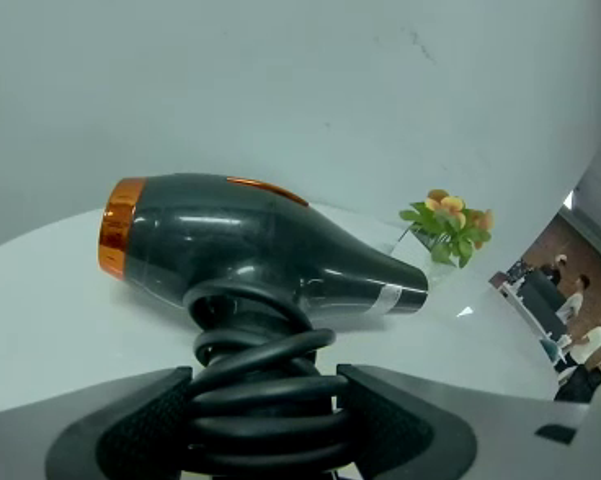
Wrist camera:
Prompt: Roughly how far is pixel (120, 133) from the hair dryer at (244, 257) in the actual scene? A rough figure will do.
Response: 253 millimetres

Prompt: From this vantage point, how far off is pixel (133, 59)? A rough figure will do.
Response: 192 millimetres

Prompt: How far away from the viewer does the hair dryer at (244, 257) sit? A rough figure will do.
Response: 116 millimetres

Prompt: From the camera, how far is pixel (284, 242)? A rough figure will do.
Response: 127 millimetres

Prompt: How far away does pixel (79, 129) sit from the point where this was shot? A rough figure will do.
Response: 204 millimetres

